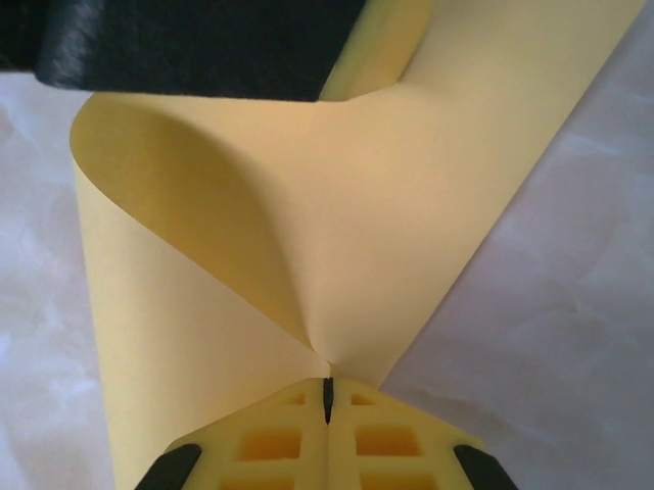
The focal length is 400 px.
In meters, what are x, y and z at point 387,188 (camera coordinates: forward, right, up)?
(0.095, 0.014, 0.014)

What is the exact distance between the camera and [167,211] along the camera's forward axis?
10.3cm

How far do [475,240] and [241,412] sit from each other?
2.42 inches

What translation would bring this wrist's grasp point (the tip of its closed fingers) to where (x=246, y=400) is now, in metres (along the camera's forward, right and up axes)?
(0.005, -0.020, -0.002)

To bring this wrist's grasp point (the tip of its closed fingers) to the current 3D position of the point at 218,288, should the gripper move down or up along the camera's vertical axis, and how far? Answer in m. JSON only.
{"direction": "up", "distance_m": 0.026}

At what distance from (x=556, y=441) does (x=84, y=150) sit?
13.3cm

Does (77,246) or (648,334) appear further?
(77,246)

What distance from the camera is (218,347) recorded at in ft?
0.324

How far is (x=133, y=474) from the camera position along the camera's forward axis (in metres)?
0.105

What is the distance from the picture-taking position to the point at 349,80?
6.1 cm

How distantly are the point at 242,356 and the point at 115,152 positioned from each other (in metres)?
0.062

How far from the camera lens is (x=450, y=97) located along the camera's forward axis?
3.65 inches

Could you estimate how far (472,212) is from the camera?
91mm

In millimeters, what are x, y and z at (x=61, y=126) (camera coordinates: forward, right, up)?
(114, -76, 35)

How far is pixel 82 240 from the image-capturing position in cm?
11.1

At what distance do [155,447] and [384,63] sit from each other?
0.105 metres

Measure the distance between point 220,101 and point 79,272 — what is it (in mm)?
62

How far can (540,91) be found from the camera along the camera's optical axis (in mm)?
89

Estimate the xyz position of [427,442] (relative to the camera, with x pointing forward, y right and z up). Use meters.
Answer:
(0.065, 0.016, -0.031)

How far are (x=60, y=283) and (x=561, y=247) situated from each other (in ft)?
0.425

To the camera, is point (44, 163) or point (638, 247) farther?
point (44, 163)

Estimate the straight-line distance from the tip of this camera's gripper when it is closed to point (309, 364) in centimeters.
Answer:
1.0

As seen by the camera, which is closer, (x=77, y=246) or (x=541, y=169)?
(x=541, y=169)

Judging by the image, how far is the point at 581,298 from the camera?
0.283 ft

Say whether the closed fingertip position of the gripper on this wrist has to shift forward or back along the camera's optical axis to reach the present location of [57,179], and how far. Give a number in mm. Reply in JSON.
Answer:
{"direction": "forward", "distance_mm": 20}
